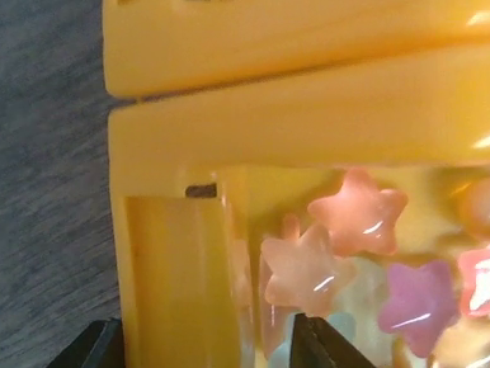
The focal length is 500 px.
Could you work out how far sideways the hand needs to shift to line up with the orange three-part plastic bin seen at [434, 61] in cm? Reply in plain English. Taken left-right from the claw, the orange three-part plastic bin is located 1.9 cm right.
